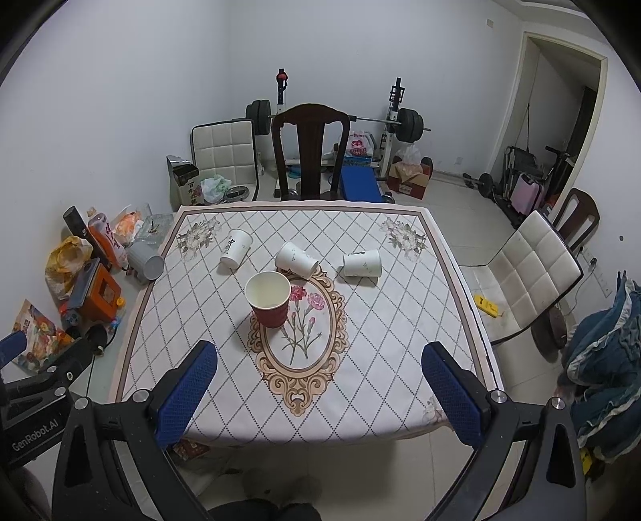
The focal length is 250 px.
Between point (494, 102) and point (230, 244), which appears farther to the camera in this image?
point (494, 102)

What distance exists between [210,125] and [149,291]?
45.61 inches

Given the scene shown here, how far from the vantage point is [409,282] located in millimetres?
628

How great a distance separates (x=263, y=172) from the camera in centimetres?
239.7

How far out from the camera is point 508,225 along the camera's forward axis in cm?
212.5

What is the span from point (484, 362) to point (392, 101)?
2157 millimetres

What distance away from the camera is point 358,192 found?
1802 mm

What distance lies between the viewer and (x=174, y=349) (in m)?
0.47

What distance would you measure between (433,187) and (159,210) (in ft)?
8.53

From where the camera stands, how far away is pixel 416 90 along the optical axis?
5.896ft

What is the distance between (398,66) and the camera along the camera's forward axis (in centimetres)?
161.0

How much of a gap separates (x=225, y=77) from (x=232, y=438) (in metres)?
2.40

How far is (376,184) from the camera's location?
6.221ft

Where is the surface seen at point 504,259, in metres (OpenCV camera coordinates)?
(0.918, -0.059, 0.963)

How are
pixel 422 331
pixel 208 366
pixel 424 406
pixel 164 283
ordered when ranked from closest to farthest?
pixel 208 366 → pixel 424 406 → pixel 422 331 → pixel 164 283

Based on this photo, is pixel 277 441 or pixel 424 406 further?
pixel 424 406

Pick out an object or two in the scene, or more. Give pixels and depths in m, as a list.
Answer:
- white chair (525, 281): 0.836 m

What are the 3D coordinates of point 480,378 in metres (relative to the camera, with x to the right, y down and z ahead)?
(0.381, 0.250, 0.449)
